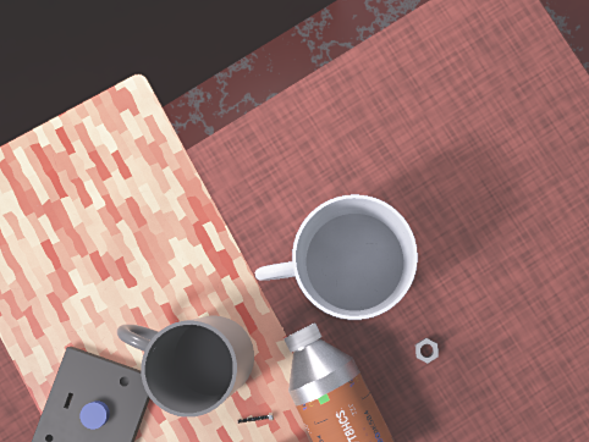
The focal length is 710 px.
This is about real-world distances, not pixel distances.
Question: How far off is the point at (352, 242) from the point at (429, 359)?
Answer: around 12.5 cm

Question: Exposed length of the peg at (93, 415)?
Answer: around 0.8 cm

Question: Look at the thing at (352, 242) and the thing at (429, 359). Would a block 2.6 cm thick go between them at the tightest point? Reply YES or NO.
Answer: YES

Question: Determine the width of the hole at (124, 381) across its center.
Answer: around 0.9 cm

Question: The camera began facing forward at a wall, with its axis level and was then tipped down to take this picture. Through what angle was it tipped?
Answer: around 83 deg

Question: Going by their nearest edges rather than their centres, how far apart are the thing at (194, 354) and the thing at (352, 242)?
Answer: around 4.7 cm

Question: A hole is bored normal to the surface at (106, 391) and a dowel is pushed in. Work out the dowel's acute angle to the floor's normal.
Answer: around 0 deg

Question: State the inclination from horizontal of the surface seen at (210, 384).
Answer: around 0 deg

